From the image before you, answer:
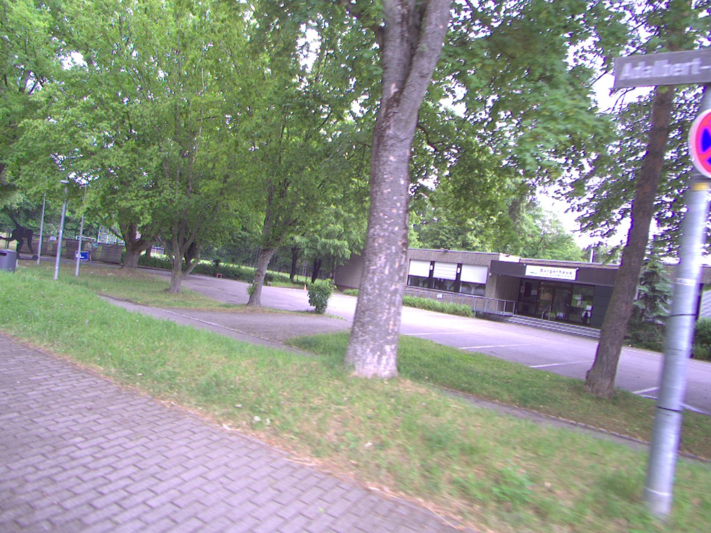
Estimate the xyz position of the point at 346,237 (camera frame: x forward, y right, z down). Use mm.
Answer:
(38209, -816, -2399)

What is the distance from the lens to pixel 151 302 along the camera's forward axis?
50.7ft

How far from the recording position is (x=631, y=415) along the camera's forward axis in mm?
9027

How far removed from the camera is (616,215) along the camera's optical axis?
1346 centimetres

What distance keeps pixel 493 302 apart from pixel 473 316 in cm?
206

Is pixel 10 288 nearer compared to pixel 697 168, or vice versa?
pixel 697 168

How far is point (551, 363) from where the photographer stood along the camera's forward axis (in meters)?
14.3

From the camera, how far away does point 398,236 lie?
5.49 meters

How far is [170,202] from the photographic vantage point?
1806 centimetres

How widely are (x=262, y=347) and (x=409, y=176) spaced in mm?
6541

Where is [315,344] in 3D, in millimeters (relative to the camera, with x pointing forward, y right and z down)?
(11867, -1100, 2056)

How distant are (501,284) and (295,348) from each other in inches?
872

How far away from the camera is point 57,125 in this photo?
47.0 feet

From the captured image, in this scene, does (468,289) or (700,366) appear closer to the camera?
(700,366)

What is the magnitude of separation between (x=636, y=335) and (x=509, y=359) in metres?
12.5

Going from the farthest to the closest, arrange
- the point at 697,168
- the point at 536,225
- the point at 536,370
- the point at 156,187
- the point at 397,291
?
the point at 536,225 > the point at 156,187 > the point at 536,370 > the point at 397,291 > the point at 697,168

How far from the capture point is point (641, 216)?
1002cm

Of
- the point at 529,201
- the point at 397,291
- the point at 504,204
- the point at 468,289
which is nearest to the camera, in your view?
the point at 397,291

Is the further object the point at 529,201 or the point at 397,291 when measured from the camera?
the point at 529,201

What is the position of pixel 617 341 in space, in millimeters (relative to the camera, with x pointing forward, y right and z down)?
(10009, 5862, 1621)

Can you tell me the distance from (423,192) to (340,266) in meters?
29.9

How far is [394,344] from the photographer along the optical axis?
5.55 m

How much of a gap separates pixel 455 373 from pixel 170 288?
15.9 m
